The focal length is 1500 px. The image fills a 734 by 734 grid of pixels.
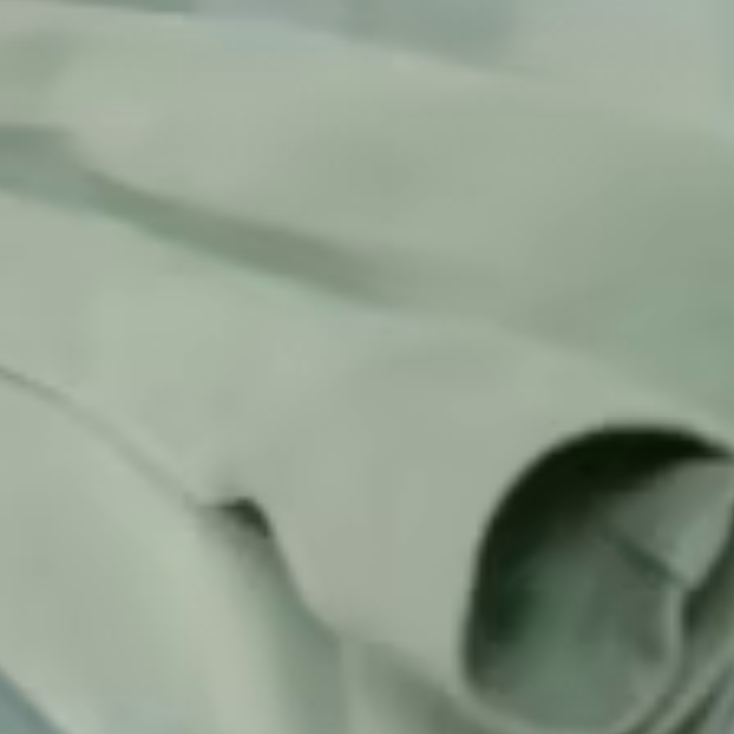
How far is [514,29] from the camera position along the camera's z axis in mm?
308

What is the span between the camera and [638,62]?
0.29 m

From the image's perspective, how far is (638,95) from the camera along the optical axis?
0.967 ft

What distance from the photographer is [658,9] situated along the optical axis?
29.1 centimetres

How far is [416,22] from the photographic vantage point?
32.0cm

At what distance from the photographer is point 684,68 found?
0.950ft
